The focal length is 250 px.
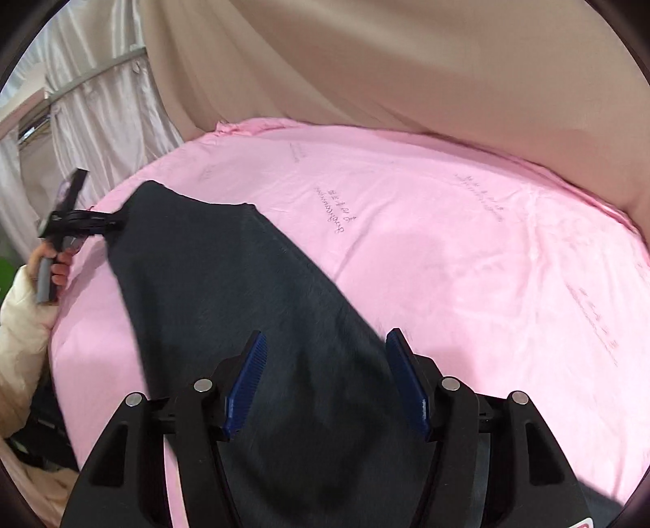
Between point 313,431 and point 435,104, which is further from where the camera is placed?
point 435,104

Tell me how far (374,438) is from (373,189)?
11.63 inches

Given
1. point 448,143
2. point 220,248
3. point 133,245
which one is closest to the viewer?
point 220,248

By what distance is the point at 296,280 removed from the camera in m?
0.215

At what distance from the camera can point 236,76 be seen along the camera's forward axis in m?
0.458

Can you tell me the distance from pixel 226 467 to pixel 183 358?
98 mm

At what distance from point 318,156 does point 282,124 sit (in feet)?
0.732

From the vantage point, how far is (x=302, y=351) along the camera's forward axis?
0.564ft

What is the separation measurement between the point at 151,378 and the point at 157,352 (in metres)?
0.026

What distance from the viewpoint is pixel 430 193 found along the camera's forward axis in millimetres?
306

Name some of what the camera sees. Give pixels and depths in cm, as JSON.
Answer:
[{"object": "pink sheet", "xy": [467, 251], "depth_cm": 23.2}]

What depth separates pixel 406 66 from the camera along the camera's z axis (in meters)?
0.248

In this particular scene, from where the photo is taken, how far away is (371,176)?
0.353 meters

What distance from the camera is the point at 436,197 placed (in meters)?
0.300

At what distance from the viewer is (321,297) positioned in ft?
0.652

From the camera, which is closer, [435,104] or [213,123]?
[435,104]

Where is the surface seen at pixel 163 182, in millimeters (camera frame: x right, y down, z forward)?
(-406, -219, 486)

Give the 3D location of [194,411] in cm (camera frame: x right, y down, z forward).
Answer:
(-4.1, 4.3, 6.0)
